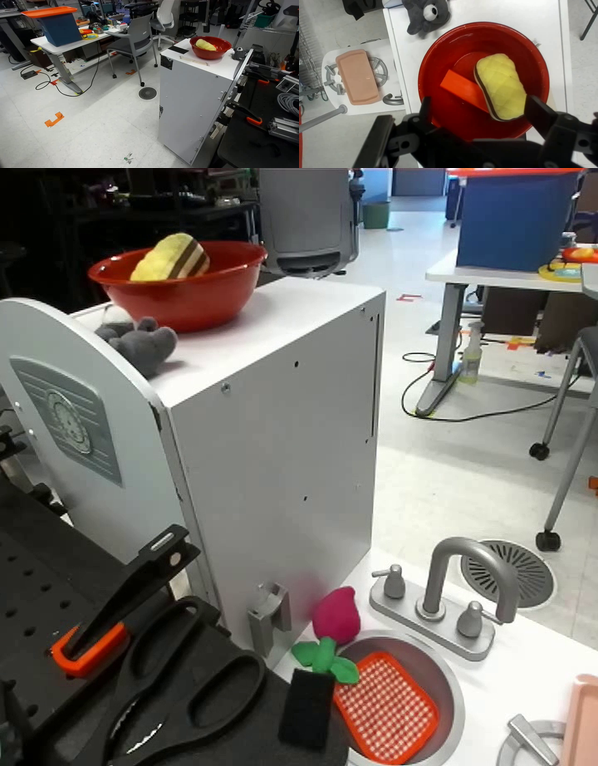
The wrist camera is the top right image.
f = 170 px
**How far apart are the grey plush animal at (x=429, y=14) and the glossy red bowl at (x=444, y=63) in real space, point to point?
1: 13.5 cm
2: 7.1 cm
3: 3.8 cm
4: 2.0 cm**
2

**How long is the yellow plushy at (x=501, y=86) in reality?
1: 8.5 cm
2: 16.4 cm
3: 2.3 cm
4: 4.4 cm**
1

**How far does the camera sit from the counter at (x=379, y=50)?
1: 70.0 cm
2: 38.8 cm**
1

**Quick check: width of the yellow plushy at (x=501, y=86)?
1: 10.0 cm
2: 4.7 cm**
2

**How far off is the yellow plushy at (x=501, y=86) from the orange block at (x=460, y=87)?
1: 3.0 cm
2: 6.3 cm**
2

